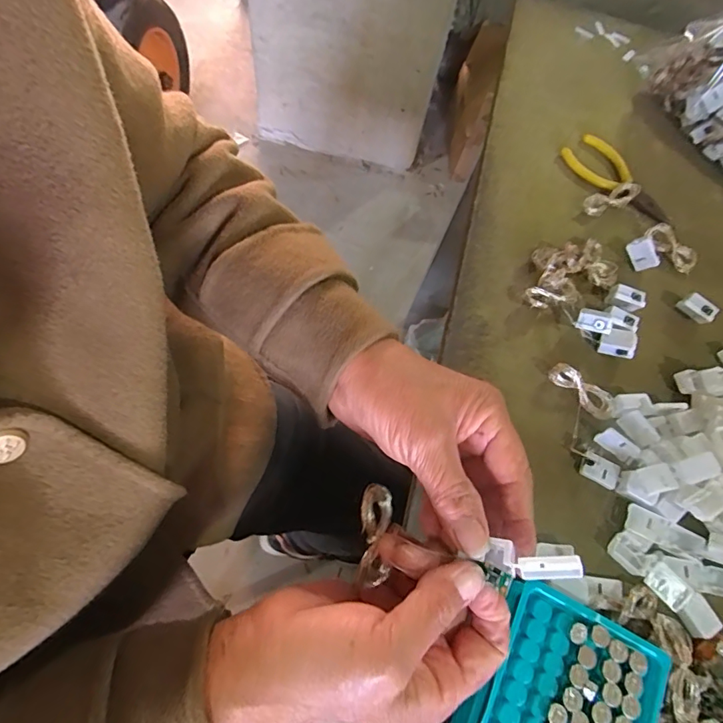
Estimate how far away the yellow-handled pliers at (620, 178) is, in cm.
45.3
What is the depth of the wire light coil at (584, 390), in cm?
36.0
